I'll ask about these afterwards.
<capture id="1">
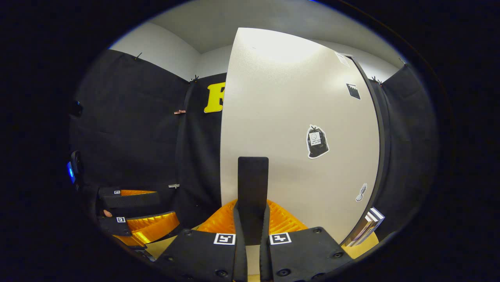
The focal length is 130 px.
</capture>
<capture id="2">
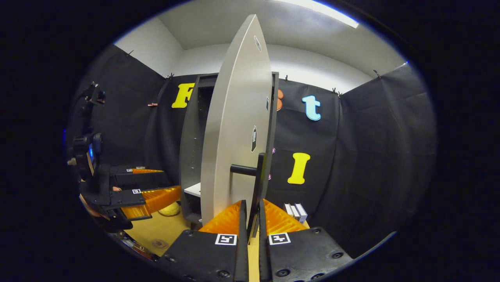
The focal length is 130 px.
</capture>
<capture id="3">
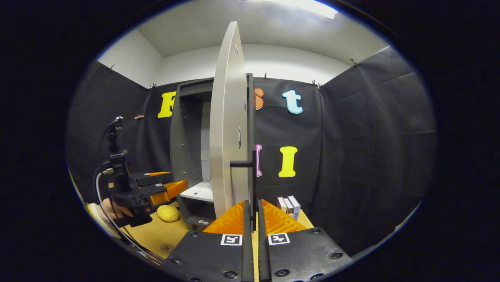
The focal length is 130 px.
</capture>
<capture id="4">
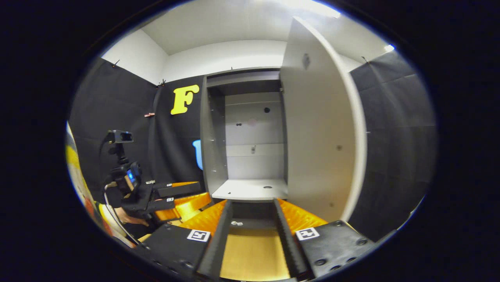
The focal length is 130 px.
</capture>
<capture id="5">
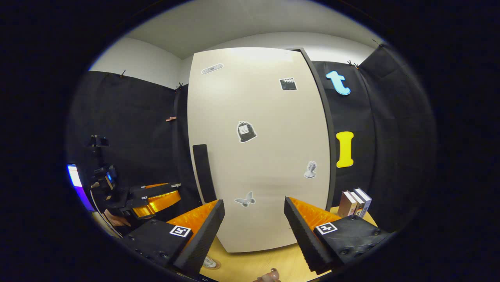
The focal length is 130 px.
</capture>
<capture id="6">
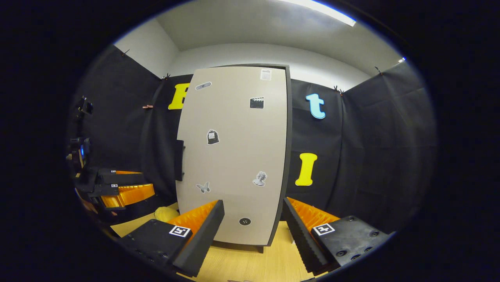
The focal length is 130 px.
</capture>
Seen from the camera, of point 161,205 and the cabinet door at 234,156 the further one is point 161,205.
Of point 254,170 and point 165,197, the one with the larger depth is point 165,197.
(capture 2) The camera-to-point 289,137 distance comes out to thirty-eight inches.
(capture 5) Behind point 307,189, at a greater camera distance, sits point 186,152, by twenty-eight inches.
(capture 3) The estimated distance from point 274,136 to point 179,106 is thirty inches.
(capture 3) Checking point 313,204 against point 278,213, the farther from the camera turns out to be point 313,204.
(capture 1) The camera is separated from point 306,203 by six inches.
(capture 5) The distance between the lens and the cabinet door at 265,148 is fourteen inches.
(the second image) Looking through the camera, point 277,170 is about thirty-seven inches away.
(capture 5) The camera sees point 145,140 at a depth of thirty-one inches.
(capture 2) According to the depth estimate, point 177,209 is twenty-five inches from the camera.
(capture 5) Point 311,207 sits four inches from the camera.
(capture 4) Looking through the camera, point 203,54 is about forty-eight inches away.
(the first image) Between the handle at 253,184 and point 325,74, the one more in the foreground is the handle at 253,184.
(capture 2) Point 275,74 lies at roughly seventeen inches from the camera.
